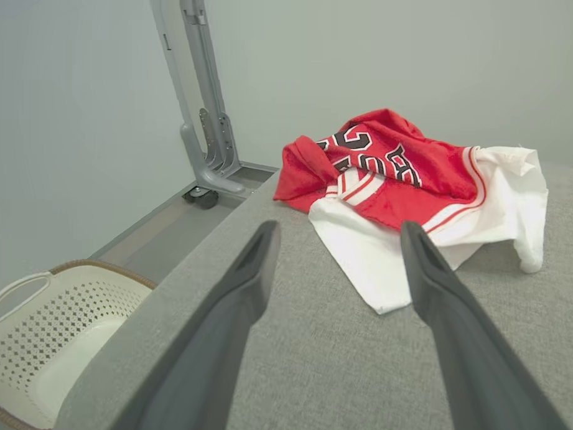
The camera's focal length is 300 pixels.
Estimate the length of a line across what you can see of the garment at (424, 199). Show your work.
Actual size ≈ 20.3 cm
Opposite edges: (315, 229), (539, 168)
Size in pixels = √((539 − 315)² + (229 − 168)²) = 232 px
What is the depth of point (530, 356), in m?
0.193
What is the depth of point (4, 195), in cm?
50.5
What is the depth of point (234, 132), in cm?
98.2
